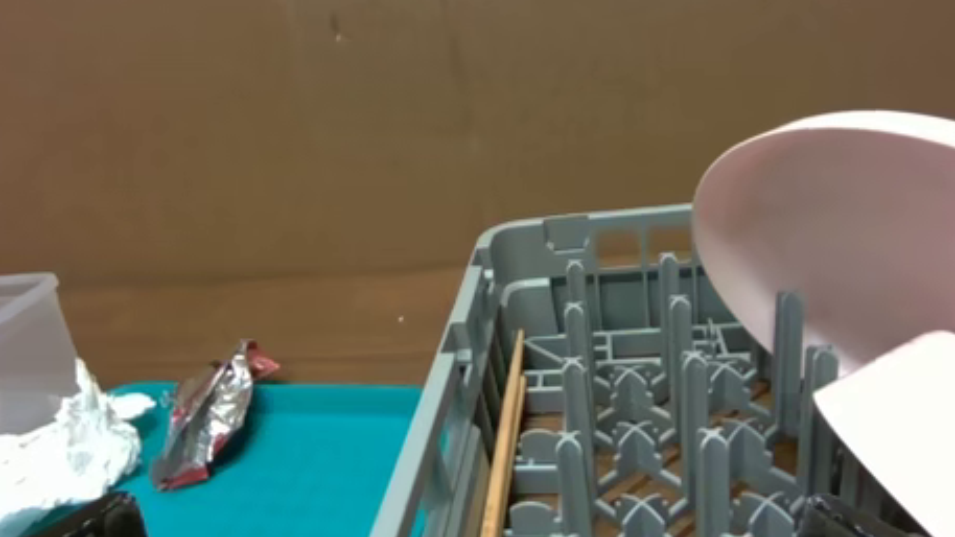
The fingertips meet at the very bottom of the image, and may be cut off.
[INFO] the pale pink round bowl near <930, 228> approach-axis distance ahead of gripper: 15.3 cm.
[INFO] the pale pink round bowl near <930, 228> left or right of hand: Right.
